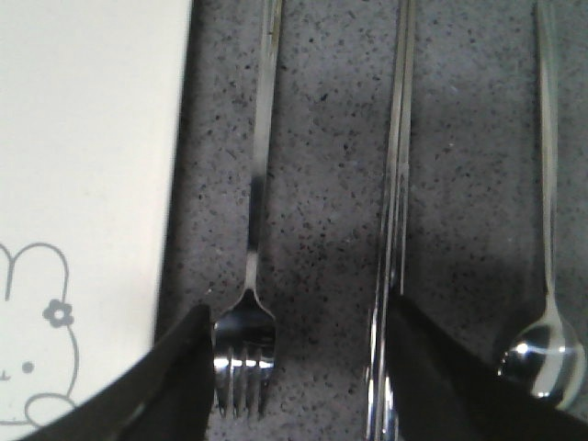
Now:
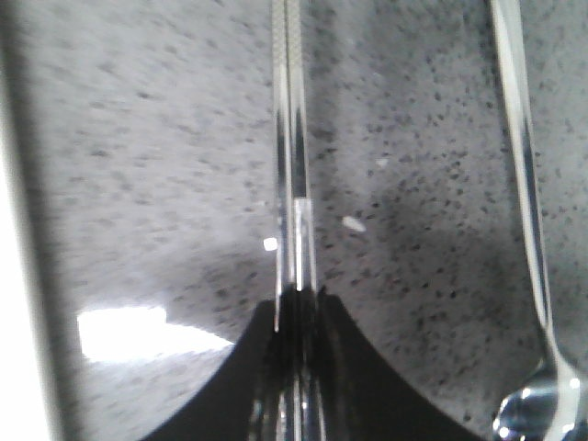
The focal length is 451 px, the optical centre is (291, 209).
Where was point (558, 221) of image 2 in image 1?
[566, 216]
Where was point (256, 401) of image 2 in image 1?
on the gripper
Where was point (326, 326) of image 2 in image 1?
on the gripper
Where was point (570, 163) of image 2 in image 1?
[579, 176]
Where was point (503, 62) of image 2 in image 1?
[543, 95]
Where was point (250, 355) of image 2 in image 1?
on the gripper
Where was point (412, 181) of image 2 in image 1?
[467, 167]
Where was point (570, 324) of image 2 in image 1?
[565, 294]
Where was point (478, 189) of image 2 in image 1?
[513, 182]
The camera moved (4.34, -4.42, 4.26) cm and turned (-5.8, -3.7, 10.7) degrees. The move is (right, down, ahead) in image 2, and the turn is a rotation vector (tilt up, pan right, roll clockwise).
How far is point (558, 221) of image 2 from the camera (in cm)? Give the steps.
In image 1: (566, 216)
Lens distortion: small
Corrected for the turn = (566, 216) rotated by (5.8, 3.7, -10.7) degrees = (602, 113)
Shift in y = 113 - 221 = -108 px
Pixels from centre = 113 - 209 = -96 px
Depth = (focal length × move down - pixels from centre × move ahead) / shift = (451 × (-4.42) - (-96) × 4.26) / (-108) = (-1993.42 - (-408.96)) / (-108) = -1584.46 / (-108) = 14.7 cm
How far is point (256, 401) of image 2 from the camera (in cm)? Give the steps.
In image 1: it moves with the camera, so can't triangulate
Depth ≈ 7.2 cm
